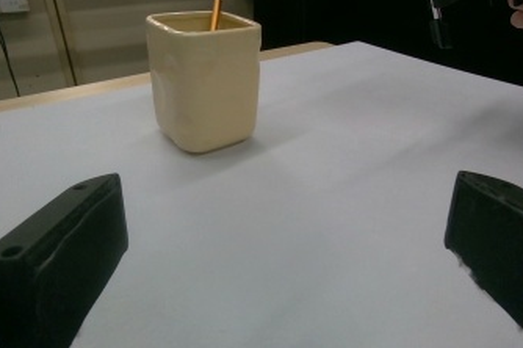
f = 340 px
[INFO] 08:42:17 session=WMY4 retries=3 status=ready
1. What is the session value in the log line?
The session value is WMY4.
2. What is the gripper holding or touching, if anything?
The gripper is open and isn't holding anything.
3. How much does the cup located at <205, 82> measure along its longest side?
That's around 137 mm.
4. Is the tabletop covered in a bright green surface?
No, it's pale white or grey.
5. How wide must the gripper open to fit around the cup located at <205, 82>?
I'd say 96 mm.
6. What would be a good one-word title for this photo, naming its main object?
Cup
